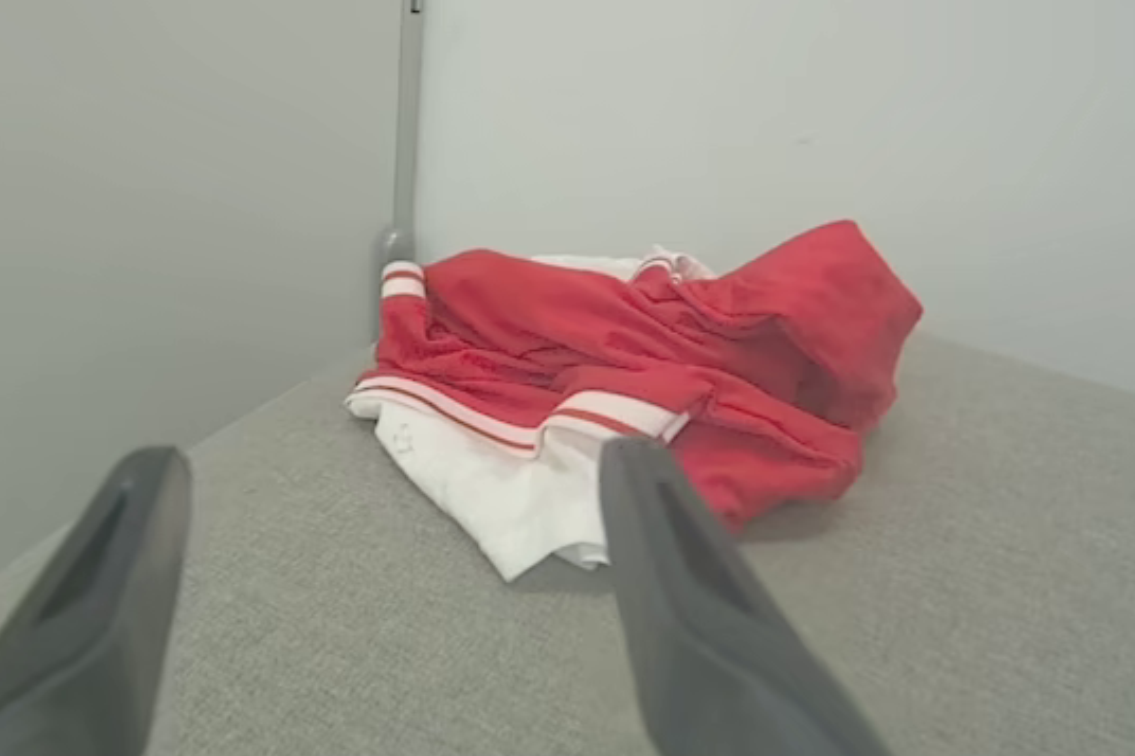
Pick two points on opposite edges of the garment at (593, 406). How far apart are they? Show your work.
True size ≈ 18.6 cm
Edges: (377, 425), (892, 382)
Apparent size = √((892 - 377)² + (425 - 382)²) = 517 px
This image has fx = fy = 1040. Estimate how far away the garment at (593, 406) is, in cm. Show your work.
Depth = focal length × true size / apparent size = 1040 × 18.6 / 517 = 37.4 cm
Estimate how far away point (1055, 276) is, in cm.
66.4
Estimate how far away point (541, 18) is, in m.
0.81
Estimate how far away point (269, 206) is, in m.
0.78
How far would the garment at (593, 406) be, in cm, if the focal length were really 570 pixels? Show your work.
Depth = focal length × true size / apparent size = 570 × 18.6 / 517 = 20.5 cm
